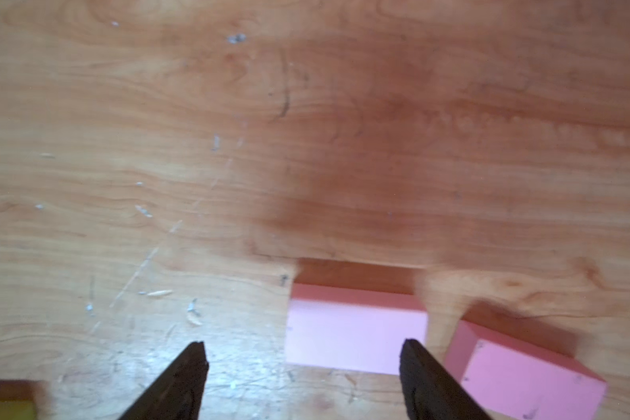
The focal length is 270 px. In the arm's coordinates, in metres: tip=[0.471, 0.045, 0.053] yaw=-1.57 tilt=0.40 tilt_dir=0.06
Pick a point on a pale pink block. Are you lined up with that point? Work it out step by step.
Pale pink block: at (348, 327)
Spot straight below the gripper: (307, 327)
Gap right in the picture ≈ 0.017 m
Gap up in the picture ≈ 0.001 m
Picture right, in the arm's axes = (cos(yaw), sin(yaw)) = (cos(-1.57), sin(-1.57)) = (0.001, -1.000)
Picture up, in the arm's axes = (-sin(yaw), cos(yaw)) = (1.000, 0.001)
Move = gap right × picture right + gap up × picture up = 0.017 × (0.001, -1.000) + 0.001 × (1.000, 0.001) = (0.001, -0.017) m
Target = tip + move = (0.471, 0.045) + (0.001, -0.017) = (0.472, 0.028) m
Distance to move = √(0.001² + (-0.017)²) = 0.017 m
Lined up (within 0.02 m)? 0.017 < 0.02, so yes
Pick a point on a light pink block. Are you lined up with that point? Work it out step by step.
Light pink block: at (523, 380)
Spot straight below the gripper: (307, 327)
Gap right in the picture ≈ 0.092 m
Gap up in the picture ≈ -0.019 m
Picture right, in the arm's axes = (cos(yaw), sin(yaw)) = (cos(-1.57), sin(-1.57)) = (0.001, -1.000)
Picture up, in the arm's axes = (-sin(yaw), cos(yaw)) = (1.000, 0.001)
Move = gap right × picture right + gap up × picture up = 0.092 × (0.001, -1.000) + (-0.019) × (1.000, 0.001) = (-0.019, -0.092) m
Target = tip + move = (0.471, 0.045) + (-0.019, -0.092) = (0.452, -0.047) m
Distance to move = √((-0.019)² + (-0.092)²) = 0.094 m
Lined up (within 0.02 m)? 0.094 ≥ 0.02, so no
